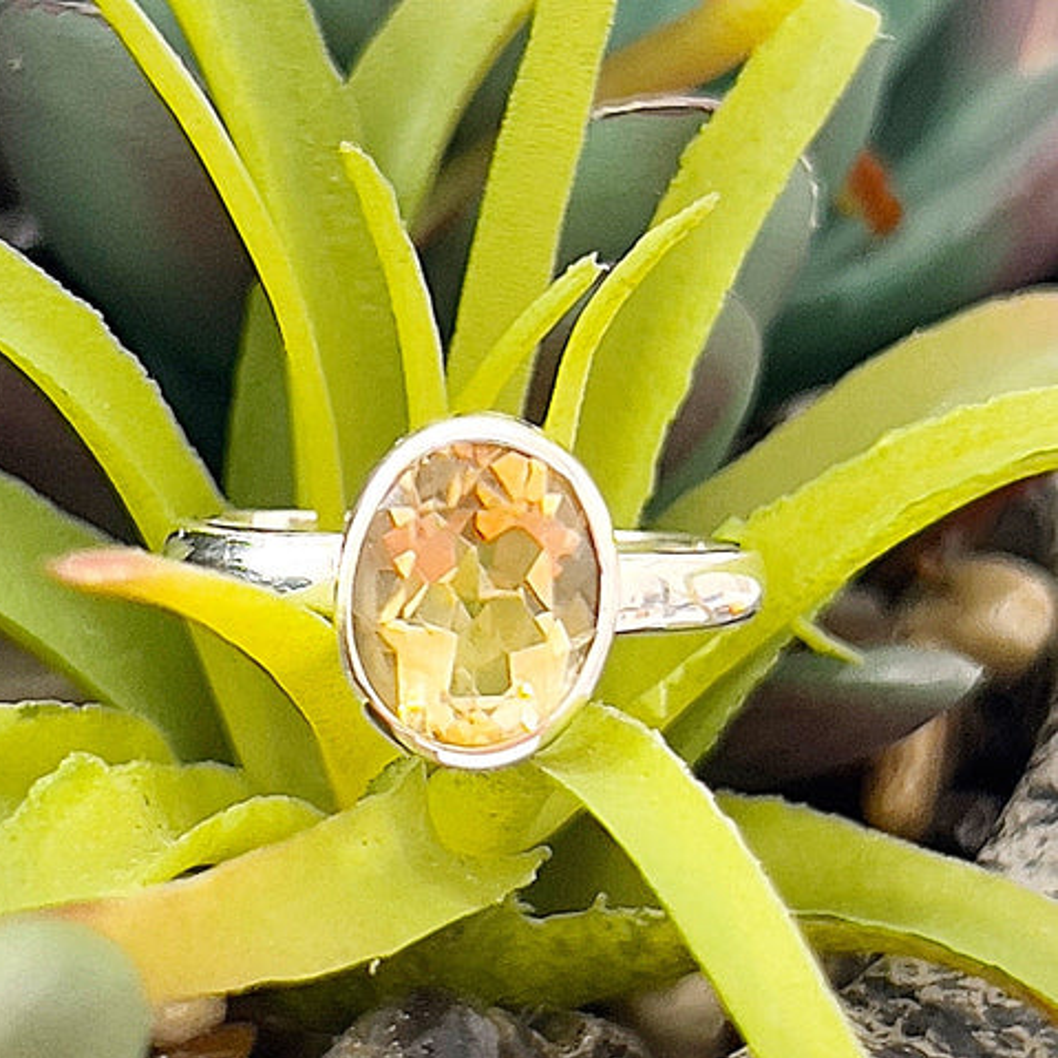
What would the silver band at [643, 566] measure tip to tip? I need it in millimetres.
Approx. 21 millimeters

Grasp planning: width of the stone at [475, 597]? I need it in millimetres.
Approx. 8 millimeters

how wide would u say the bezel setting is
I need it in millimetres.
Approx. 9 millimeters

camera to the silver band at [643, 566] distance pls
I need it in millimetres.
Approx. 87 millimeters

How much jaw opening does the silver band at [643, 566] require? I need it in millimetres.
Approx. 4 millimeters

